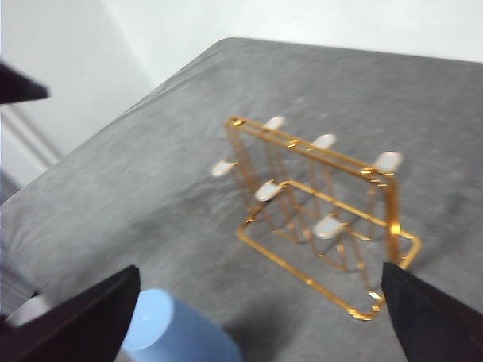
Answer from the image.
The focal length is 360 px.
Input: teleop check: sideways distance from claw to the blue cup near (170, 340)?
Output: 0.079m to the left.
Input: What advance is still needed to bring the fingertips level with the blue cup near (170, 340)?
Output: 0.141m.
Input: In the gripper frame, where vertically is the blue cup near (170, 340) compared with the gripper's line of pointing?
Output: 0.165m down.
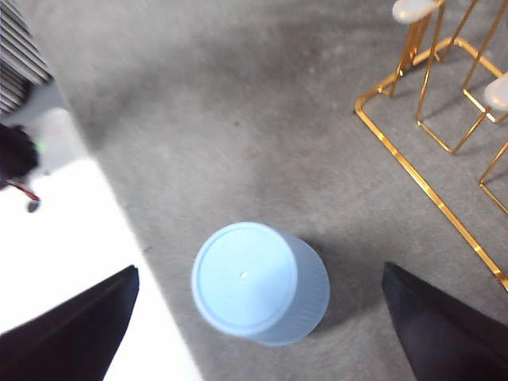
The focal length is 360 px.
Input: What advance is still needed to bring the fingertips level with the blue cup near (262, 283)?
Output: 0.049m.
Input: In the gripper frame, where vertically is the blue cup near (262, 283) compared with the gripper's line of pointing?
Output: 0.039m down.
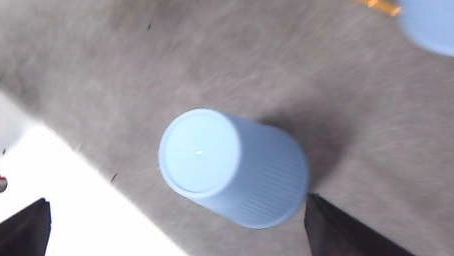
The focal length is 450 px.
Input: What advance is still needed to bring the fingertips level with the blue ribbed cup near (241, 168)?
Output: 0.130m.
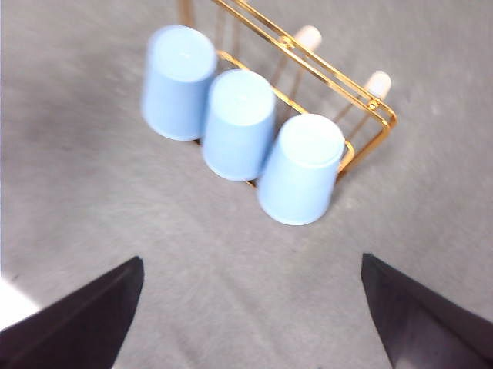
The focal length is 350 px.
Input: What advance is still needed to bring the fingertips level with the cup near (182, 59)?
Output: 0.226m.
